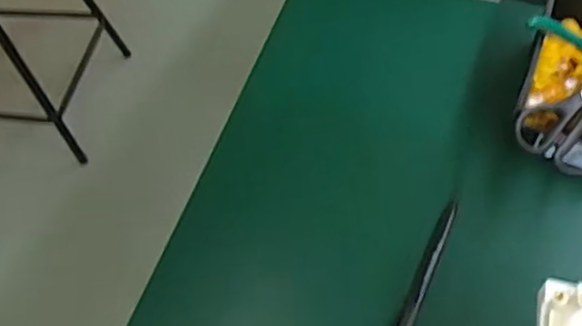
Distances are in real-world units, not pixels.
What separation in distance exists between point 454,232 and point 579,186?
0.425 ft

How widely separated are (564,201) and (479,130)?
0.100 metres

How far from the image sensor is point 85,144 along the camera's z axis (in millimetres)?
1515

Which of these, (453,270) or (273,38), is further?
(273,38)

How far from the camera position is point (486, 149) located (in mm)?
567

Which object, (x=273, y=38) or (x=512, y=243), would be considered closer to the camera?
(x=512, y=243)

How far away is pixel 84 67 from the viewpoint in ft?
5.176

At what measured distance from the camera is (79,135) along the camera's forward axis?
4.903 ft

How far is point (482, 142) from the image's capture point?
57.1 centimetres

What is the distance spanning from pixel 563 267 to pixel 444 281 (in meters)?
0.112

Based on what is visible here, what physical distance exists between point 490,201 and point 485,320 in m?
0.108

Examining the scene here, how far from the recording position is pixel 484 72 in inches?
24.00

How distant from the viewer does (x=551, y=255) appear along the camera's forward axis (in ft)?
1.729

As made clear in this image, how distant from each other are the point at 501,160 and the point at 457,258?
0.364 ft

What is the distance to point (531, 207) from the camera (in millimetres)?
541

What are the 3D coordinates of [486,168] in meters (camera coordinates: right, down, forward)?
(0.182, 0.005, 0.557)

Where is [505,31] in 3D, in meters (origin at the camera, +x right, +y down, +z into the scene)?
(0.230, -0.141, 0.631)

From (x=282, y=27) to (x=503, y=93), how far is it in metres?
0.251

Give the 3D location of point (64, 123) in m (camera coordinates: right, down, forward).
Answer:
(-0.527, -0.095, 1.438)

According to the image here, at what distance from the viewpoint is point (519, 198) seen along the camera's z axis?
54.4 cm
